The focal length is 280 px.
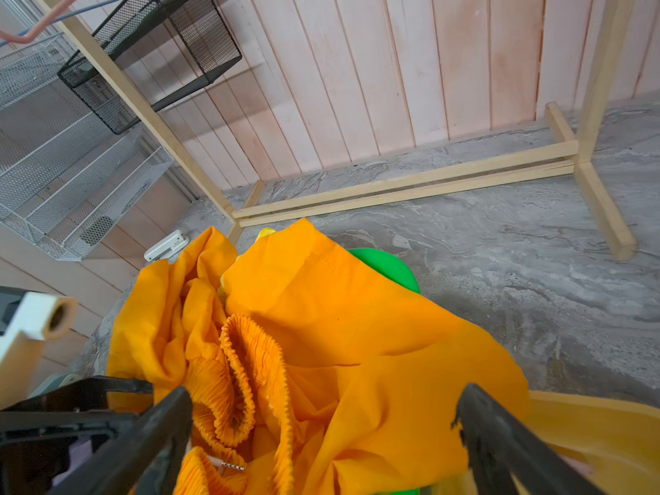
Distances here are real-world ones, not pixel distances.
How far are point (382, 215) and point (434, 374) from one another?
313mm

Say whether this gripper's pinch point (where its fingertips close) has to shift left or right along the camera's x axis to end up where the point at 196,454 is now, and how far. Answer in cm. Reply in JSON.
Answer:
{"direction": "left", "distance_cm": 4.0}

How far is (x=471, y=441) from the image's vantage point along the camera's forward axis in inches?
3.57

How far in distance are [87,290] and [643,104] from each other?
1.114 metres

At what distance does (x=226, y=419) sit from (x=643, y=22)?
653 millimetres

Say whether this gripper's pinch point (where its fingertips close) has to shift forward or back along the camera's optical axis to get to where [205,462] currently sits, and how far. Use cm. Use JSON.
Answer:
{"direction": "forward", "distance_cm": 8.7}

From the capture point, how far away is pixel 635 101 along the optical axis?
39.8cm

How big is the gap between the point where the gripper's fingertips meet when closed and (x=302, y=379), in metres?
0.172

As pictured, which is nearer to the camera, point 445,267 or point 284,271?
point 284,271

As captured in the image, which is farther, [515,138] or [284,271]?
[515,138]

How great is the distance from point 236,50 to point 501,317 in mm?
575

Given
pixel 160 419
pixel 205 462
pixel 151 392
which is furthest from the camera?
pixel 151 392

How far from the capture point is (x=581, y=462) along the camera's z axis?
0.210 m

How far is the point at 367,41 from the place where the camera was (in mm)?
472

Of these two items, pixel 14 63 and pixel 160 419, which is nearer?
pixel 160 419

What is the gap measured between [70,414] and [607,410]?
0.342 metres

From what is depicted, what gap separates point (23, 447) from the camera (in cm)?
15.7

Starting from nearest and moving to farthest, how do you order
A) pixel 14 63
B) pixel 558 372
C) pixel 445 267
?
pixel 558 372
pixel 445 267
pixel 14 63

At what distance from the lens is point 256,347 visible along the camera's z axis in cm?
25.8

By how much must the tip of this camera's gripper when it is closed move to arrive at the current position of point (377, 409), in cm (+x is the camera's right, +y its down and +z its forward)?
(3.2, 5.0, 8.8)

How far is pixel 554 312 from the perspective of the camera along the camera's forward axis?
279 mm

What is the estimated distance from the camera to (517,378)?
0.522ft

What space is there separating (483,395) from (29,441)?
0.789ft

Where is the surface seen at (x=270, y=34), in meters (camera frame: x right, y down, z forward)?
(-0.110, -0.369, 0.508)

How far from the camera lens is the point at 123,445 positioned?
61 millimetres

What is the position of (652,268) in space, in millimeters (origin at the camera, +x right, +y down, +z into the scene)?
(308, 19, 267)

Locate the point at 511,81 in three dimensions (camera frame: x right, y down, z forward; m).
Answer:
(0.296, -0.252, 0.449)
